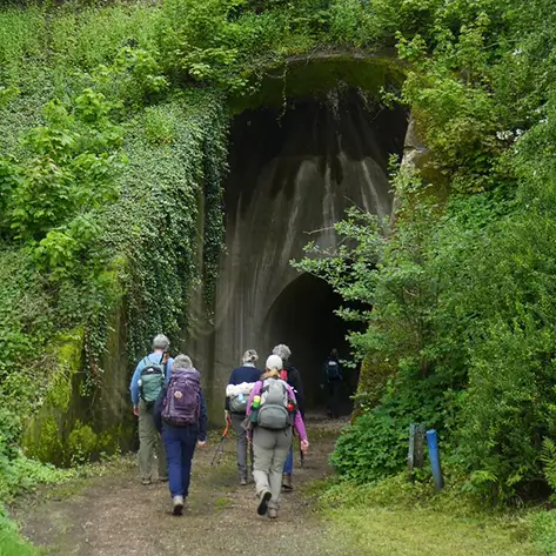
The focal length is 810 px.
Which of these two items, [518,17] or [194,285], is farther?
[194,285]

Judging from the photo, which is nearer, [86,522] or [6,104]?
[86,522]

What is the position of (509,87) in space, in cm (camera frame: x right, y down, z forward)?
(350, -289, 1230)

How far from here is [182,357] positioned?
7.96 metres

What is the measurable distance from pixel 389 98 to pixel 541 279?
27.8ft

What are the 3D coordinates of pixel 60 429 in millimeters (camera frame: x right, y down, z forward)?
(-2471, 1723, 9144)

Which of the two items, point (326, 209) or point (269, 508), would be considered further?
point (326, 209)

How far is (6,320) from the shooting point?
9.35m

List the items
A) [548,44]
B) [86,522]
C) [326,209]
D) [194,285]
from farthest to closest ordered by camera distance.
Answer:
[326,209]
[194,285]
[548,44]
[86,522]

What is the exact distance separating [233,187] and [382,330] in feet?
27.2

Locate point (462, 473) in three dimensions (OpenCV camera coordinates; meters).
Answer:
(1.76, 1.86, 7.84)

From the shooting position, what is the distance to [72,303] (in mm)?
9826

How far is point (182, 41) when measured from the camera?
15.5m

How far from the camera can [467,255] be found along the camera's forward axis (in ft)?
29.6

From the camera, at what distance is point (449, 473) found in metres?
8.04

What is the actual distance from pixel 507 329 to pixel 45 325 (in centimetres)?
531

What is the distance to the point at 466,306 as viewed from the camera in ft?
27.4

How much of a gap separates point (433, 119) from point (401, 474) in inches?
262

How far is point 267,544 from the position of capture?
21.6ft

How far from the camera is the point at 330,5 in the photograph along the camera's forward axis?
53.9ft

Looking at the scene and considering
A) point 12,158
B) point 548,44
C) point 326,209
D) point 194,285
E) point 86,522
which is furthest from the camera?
point 326,209

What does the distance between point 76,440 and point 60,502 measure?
186 cm

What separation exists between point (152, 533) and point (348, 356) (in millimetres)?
18056
